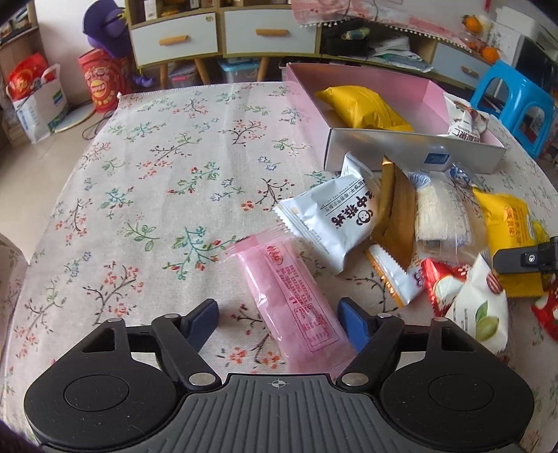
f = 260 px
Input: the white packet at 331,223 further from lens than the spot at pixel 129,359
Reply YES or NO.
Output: YES
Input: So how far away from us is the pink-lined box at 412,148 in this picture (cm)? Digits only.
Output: 21.5
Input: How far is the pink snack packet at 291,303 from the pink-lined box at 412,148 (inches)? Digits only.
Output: 7.4
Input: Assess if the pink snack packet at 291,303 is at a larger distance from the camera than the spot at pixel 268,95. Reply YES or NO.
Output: NO
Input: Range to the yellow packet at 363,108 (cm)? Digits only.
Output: 23.6
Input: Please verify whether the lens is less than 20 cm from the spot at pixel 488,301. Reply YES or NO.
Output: YES
